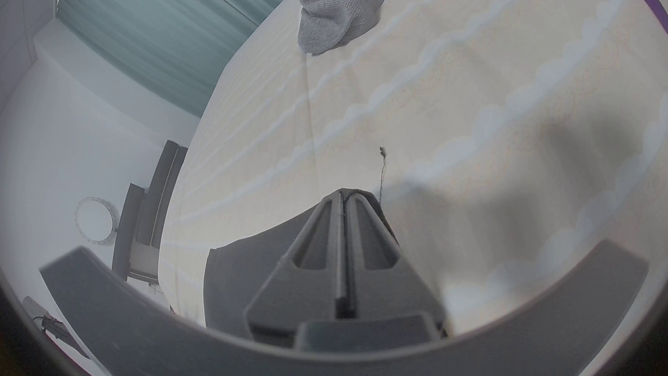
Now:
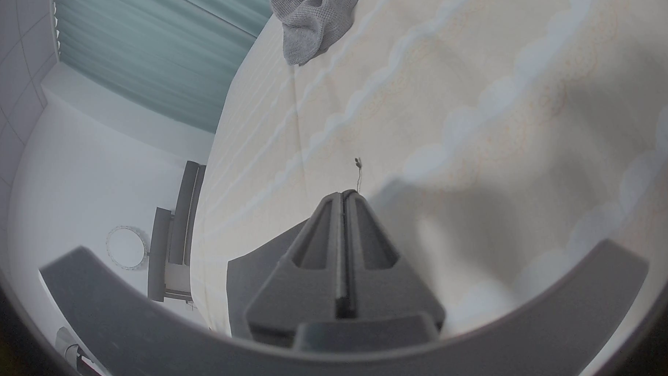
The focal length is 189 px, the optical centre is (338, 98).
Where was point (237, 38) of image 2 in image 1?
[238, 23]
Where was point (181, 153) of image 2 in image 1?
[162, 131]
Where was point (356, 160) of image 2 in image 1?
[381, 149]
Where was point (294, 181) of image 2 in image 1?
[302, 168]
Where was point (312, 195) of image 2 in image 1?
[325, 183]
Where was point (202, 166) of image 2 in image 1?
[183, 148]
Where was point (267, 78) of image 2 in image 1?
[271, 64]
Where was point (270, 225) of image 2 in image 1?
[268, 213]
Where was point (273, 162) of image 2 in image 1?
[276, 147]
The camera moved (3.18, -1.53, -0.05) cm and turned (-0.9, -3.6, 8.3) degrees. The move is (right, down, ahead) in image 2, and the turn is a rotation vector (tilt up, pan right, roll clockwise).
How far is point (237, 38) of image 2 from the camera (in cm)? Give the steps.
Same point in image 1: (238, 23)
Lens distortion: too large to triangulate
Depth by eye ≈ 147.9 cm
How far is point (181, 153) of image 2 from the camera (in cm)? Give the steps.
Same point in image 1: (162, 131)
Lens distortion: too large to triangulate
Depth by eye ≈ 185.8 cm
